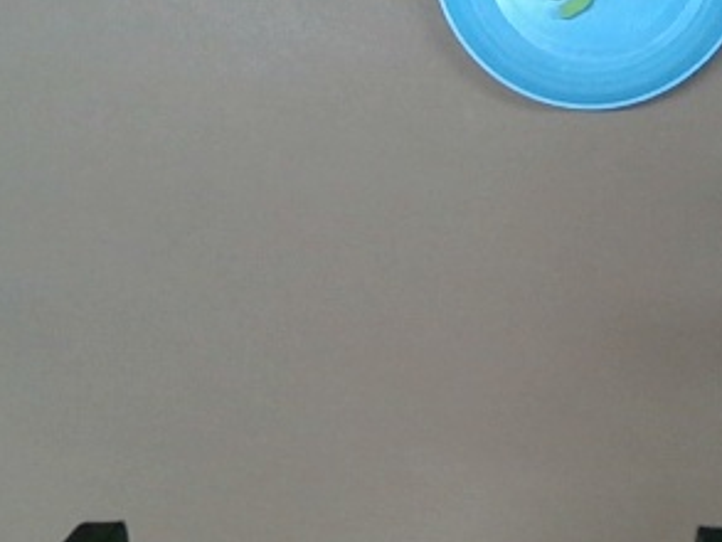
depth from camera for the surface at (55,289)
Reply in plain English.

The camera is 27.9 inches from the surface at (55,289).

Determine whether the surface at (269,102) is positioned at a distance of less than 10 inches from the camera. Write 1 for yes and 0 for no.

0

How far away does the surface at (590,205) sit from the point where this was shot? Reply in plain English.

The surface at (590,205) sits about 24.3 inches away.

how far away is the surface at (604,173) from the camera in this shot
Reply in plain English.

It's about 24.0 inches away.

